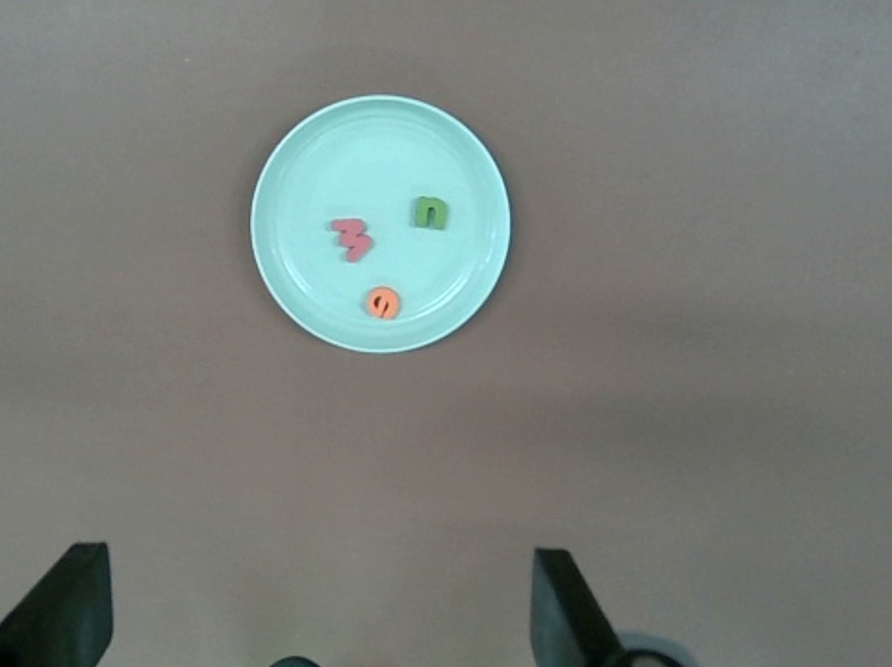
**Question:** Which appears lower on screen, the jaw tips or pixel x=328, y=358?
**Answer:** The jaw tips are lower in the picture.

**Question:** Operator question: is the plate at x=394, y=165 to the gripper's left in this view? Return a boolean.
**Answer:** false

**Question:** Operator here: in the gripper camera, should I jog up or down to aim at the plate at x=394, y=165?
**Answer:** Nudge it up.

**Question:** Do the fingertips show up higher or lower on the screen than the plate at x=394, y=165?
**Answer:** The fingertips are lower in the picture.

